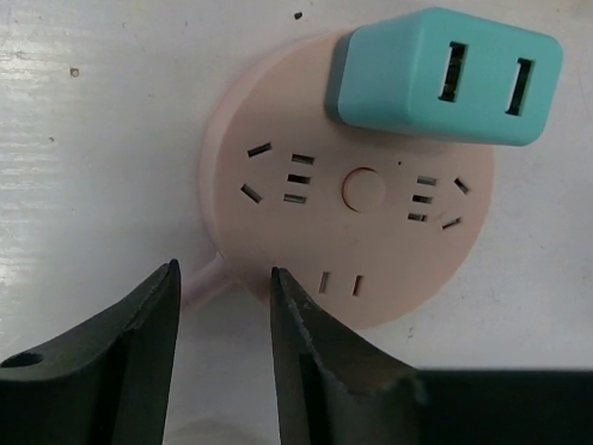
- Raising the minimum range of a depth filter until one of the round pink socket at (353, 187) or the teal plug at (445, 77) is dropped, which goes first?
[1] the round pink socket [2] the teal plug
- 2
- Should a stitched panorama frame go on the left or right edge to reveal more space on the side of the gripper opposite the teal plug at (445, 77)?
[1] left [2] right
- 1
- Tearing strips off a print of this image starting at its bottom, which of the teal plug at (445, 77) or the round pink socket at (353, 187) is torn away first?
[1] the teal plug [2] the round pink socket
- 2
- Towing the teal plug at (445, 77) and the round pink socket at (353, 187) away from the lens together, is the teal plug at (445, 77) the trailing one?
[1] yes [2] no
- 1
